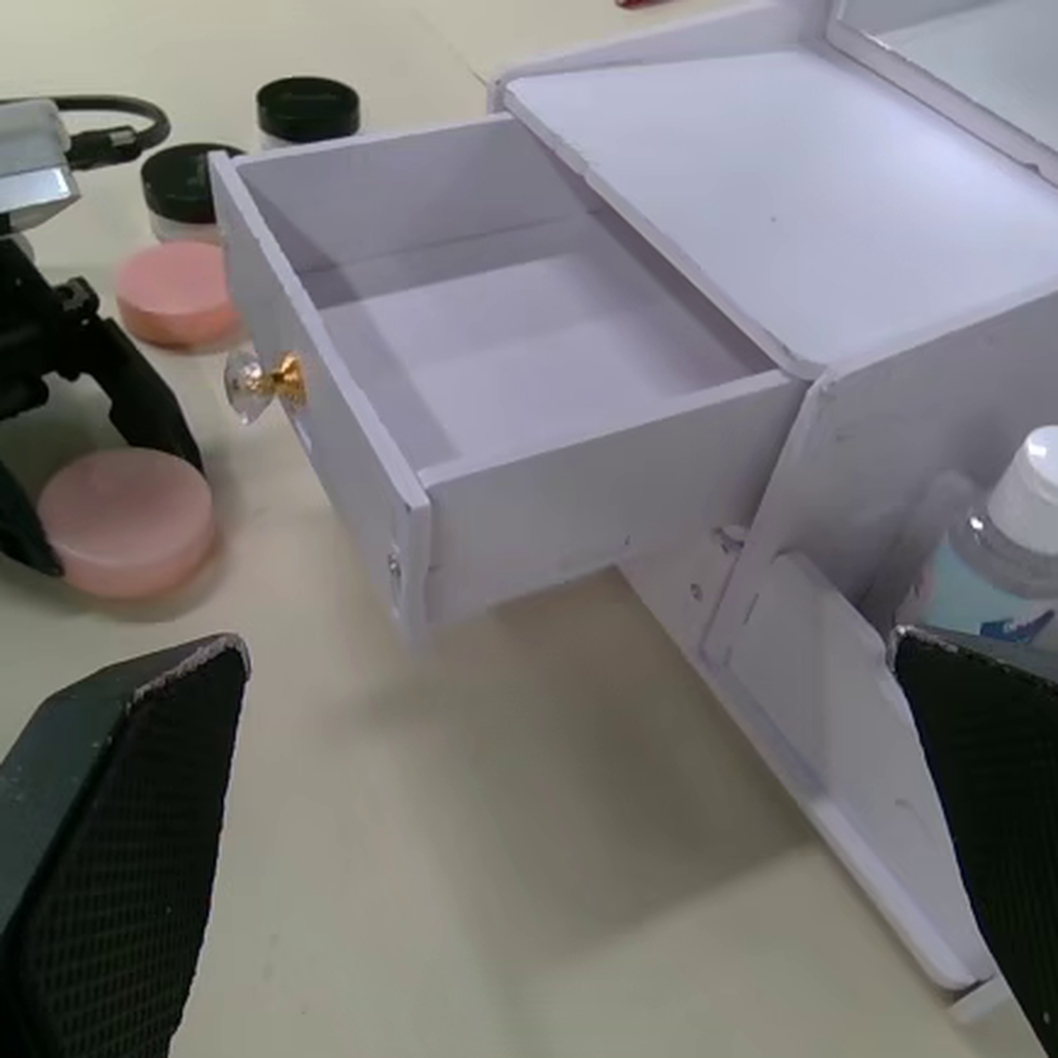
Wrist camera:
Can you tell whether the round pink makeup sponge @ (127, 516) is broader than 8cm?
No.

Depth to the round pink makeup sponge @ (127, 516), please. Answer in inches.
Roughly 12.1in.

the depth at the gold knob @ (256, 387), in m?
The gold knob @ (256, 387) sits about 0.237m away.

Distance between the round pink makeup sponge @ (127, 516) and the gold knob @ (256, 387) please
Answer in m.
About 0.095m, straight-line.

